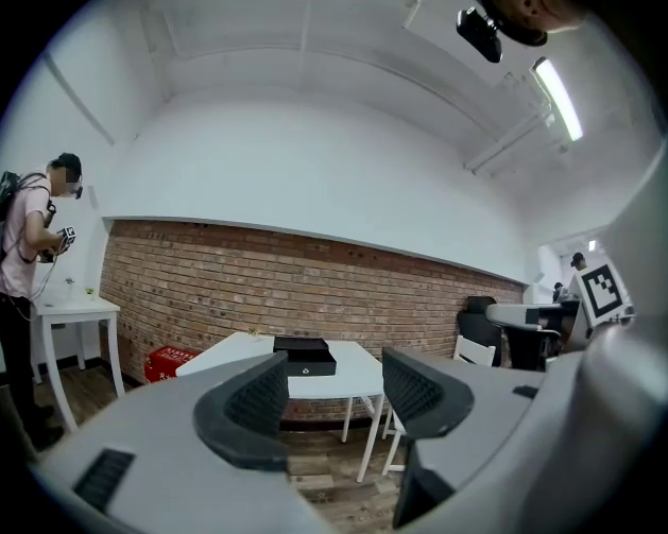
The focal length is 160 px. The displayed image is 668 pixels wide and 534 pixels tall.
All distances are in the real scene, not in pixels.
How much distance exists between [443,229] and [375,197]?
675 millimetres

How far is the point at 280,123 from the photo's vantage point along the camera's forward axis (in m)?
1.04

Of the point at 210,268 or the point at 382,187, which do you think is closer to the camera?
the point at 210,268

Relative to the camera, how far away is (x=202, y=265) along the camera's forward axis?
909 millimetres

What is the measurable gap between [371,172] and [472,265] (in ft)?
4.11

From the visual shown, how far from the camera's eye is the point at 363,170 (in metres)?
1.11

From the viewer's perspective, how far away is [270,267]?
3.309 feet

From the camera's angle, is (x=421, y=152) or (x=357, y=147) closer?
(x=357, y=147)

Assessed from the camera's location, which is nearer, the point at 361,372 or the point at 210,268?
the point at 361,372

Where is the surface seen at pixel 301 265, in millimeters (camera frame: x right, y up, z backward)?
(-219, 7, -1052)

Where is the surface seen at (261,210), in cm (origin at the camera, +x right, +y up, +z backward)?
(-44.6, 34.9, -91.0)

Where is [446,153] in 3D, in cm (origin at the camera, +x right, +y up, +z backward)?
(134.9, 137.1, -144.4)

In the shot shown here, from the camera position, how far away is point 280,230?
96.3 centimetres

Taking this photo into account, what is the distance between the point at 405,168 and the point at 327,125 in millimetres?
777

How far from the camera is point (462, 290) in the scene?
1.32 meters

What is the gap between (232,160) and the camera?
91.2 cm

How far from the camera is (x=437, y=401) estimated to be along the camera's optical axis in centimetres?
5.4

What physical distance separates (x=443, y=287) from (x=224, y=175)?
6.408ft

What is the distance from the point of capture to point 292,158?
3.306 feet

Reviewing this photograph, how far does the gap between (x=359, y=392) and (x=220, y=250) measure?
3.697 ft

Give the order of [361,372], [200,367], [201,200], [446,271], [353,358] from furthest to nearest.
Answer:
[446,271]
[201,200]
[353,358]
[361,372]
[200,367]

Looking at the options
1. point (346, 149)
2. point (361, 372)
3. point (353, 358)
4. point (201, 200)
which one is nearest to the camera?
point (361, 372)

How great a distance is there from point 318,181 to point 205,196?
77.0 cm
